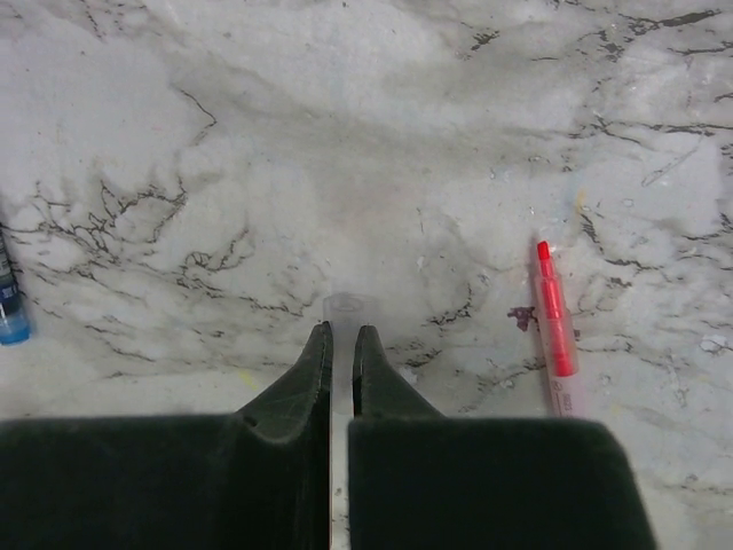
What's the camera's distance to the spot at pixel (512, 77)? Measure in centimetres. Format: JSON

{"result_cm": 12.6}

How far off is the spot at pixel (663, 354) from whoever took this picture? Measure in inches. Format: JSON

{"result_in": 5.9}

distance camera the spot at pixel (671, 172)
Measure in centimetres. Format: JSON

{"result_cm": 12.9}

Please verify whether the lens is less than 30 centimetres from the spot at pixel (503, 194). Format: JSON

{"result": true}

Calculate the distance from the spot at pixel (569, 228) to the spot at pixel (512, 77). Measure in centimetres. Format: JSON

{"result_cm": 4.8}

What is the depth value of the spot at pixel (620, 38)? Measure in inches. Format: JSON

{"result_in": 4.7}

